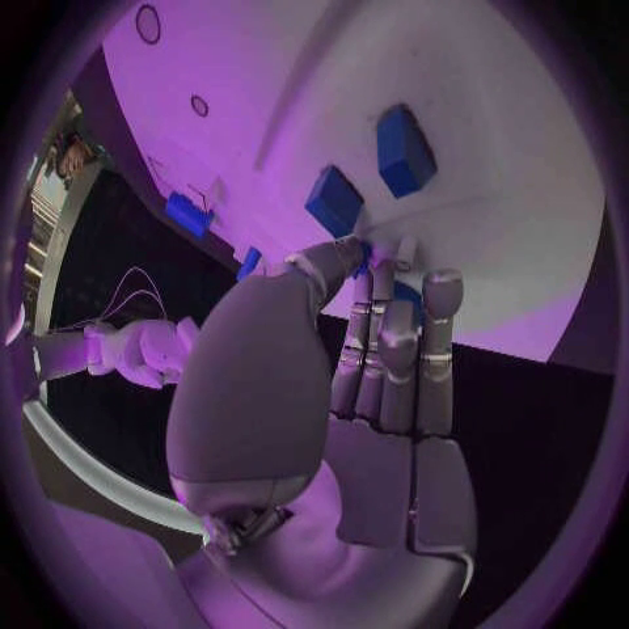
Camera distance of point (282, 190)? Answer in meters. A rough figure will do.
Roughly 0.10 meters from the viewpoint.
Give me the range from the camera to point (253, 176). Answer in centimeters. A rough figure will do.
Close to 10 centimeters.
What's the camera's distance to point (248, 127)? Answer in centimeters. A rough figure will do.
I'd estimate 6 centimeters.
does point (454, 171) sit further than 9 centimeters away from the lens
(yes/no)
No.
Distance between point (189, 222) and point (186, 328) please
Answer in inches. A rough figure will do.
It's about 6 inches.
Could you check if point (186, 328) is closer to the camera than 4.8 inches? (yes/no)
No.
